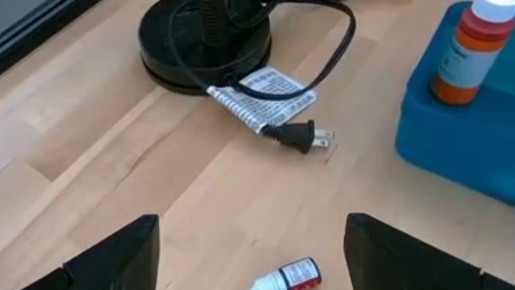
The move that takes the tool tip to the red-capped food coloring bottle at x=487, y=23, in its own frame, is 18.8 centimeters right, 4.1 centimeters up and 21.8 centimeters forward.
